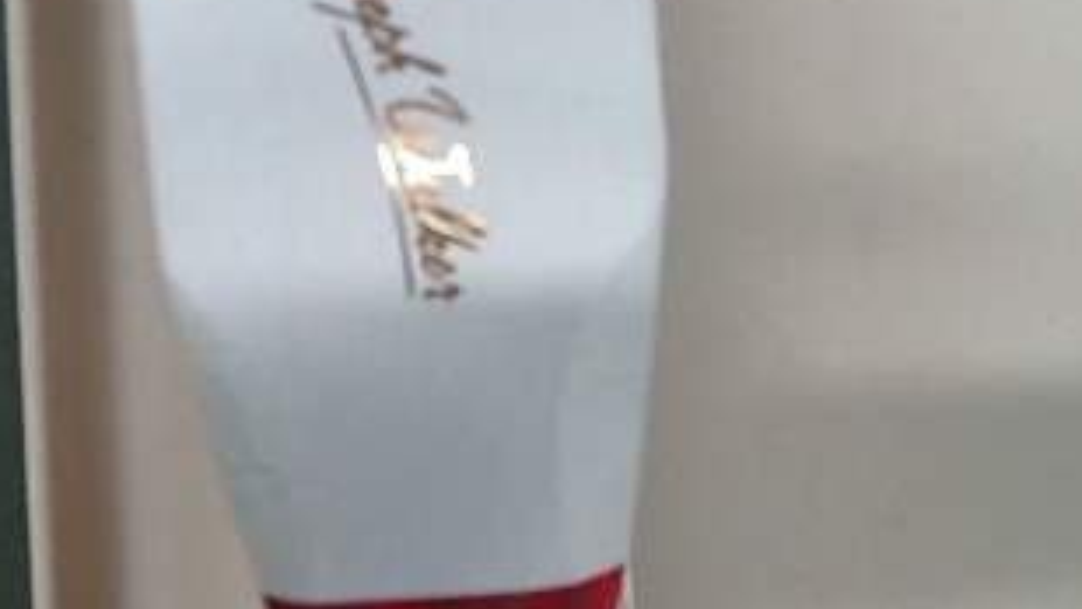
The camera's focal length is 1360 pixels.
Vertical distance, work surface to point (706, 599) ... 0.0cm.
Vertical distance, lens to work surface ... 20.0cm.
